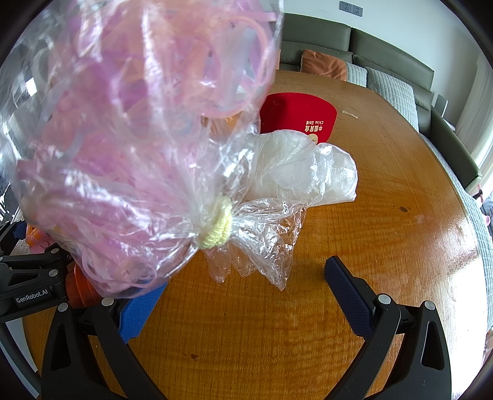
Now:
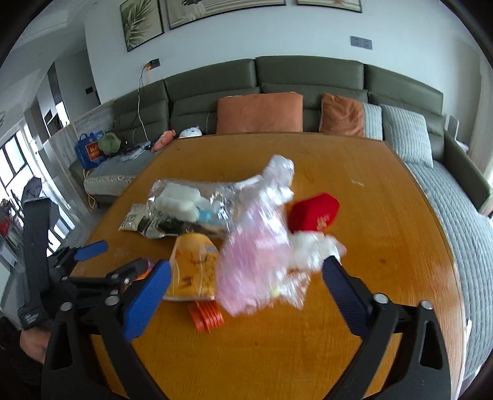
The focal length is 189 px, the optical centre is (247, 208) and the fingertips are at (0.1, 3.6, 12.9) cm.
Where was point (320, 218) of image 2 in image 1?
[310, 122]
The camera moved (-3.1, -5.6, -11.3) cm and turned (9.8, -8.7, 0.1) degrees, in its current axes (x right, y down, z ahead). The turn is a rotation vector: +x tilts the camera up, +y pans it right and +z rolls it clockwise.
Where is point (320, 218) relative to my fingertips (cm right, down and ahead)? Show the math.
Same point in image 1: (310, 122)
Lens distortion: too large to triangulate
Depth ≈ 23.6 cm
Right of the camera ≈ 9.7 cm
Down from the camera ≈ 1.2 cm
Offset = (right, down, depth) - fingertips = (9.7, 1.2, 23.6) - (0.1, 3.6, 12.9) = (9.6, -2.4, 10.7) cm
Would closing now pinch that exact spot? no
